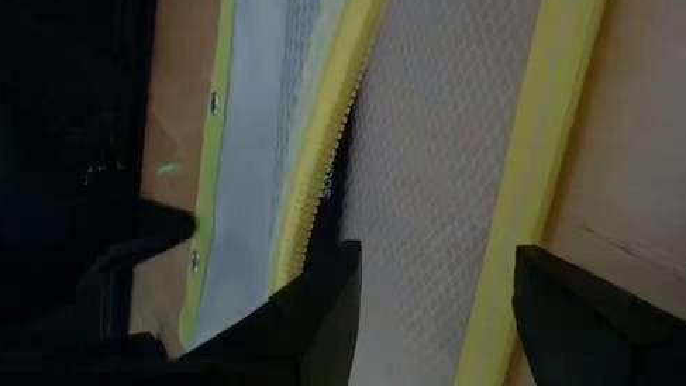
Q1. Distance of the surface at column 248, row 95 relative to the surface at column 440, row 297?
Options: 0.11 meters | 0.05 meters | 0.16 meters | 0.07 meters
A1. 0.16 meters

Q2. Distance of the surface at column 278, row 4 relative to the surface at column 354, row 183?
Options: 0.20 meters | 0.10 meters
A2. 0.10 meters

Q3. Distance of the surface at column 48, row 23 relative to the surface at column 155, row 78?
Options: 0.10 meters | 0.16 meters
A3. 0.10 meters

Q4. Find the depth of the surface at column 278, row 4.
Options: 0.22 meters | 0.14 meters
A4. 0.22 meters

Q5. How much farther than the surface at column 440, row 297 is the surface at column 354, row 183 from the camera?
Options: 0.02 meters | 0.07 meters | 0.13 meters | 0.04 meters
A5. 0.04 meters

